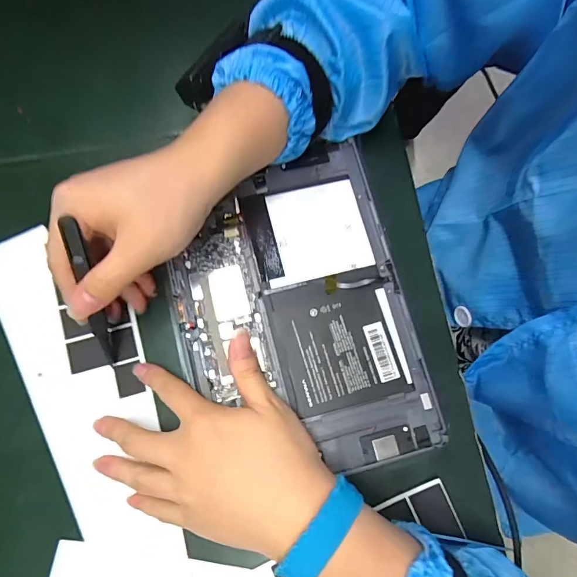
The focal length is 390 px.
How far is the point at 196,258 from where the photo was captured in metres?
0.298

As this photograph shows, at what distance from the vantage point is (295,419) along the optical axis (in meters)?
0.244

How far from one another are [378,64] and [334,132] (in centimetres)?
5.6

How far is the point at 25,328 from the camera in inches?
11.65

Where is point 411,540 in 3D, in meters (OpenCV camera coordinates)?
(0.070, 0.144, 0.207)

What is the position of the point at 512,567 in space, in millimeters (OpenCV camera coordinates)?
(140, 175, 224)

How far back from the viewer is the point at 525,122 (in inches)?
10.81

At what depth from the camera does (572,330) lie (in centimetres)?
23.9

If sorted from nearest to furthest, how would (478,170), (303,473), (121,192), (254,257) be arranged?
(303,473) < (121,192) < (254,257) < (478,170)

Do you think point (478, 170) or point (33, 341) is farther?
point (478, 170)

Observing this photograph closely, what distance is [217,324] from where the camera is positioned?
285mm

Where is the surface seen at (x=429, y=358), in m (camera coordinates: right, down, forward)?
(0.115, 0.058, 0.307)

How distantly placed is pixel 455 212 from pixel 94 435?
35.5 centimetres

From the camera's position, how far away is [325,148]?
324mm

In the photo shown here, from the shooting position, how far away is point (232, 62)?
0.276 meters

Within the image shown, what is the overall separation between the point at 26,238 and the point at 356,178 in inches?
10.20

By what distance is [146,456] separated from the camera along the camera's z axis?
23.8cm

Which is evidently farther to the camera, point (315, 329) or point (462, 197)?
point (462, 197)

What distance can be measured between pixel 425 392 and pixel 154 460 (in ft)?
0.628

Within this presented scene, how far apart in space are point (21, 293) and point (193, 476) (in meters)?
0.196

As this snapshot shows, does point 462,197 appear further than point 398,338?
Yes

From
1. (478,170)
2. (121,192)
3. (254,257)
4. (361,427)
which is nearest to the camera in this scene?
(121,192)

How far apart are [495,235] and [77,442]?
0.358 m
